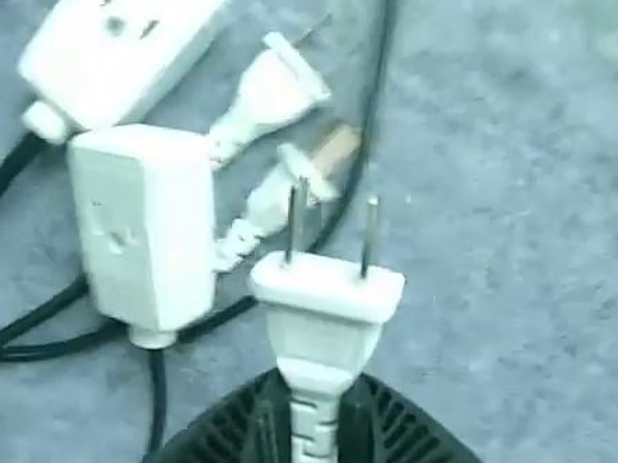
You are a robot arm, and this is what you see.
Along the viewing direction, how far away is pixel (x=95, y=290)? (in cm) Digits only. 16.8
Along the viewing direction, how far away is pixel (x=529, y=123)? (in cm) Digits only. 18.8
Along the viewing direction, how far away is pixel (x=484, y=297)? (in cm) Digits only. 18.9
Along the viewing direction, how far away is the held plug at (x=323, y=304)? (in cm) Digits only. 11.3
